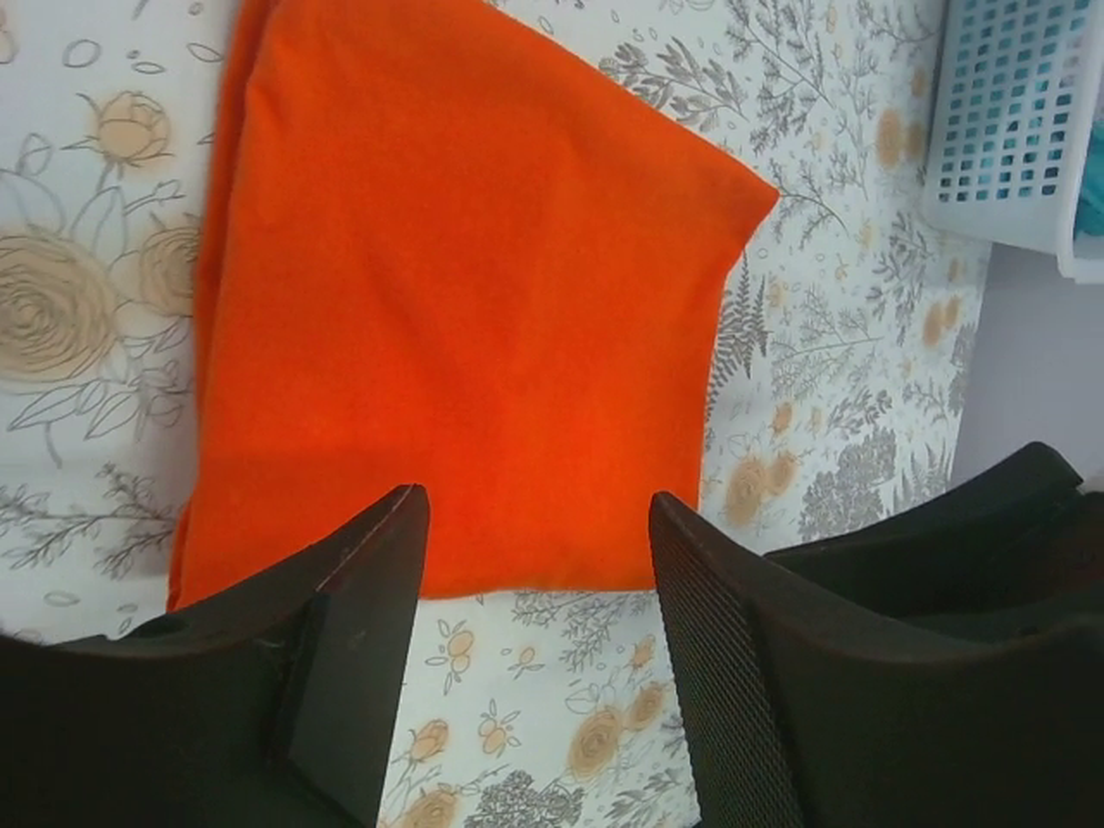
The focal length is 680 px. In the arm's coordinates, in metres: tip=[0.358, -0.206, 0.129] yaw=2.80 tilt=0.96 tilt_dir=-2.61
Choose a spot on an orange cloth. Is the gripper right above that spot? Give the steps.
Orange cloth: at (470, 254)
Spot straight below the gripper: (360, 440)
Gap right in the image ≈ 0.045 m
Gap up in the image ≈ 0.056 m
Image right, in the arm's axes = (cos(yaw), sin(yaw)) = (cos(2.80), sin(2.80)) = (-0.942, 0.335)
Image up, in the arm's axes = (-sin(yaw), cos(yaw)) = (-0.335, -0.942)
Move = gap right · image right + gap up · image up = 0.045 · (-0.942, 0.335) + 0.056 · (-0.335, -0.942) = (-0.061, -0.038) m
Goal = tip + move = (0.358, -0.206) + (-0.061, -0.038) = (0.297, -0.244) m
Length of the move = √((-0.061)² + (-0.038)²) = 0.072 m
Lined up (within 0.02 m)? 0.072 ≥ 0.02, so no
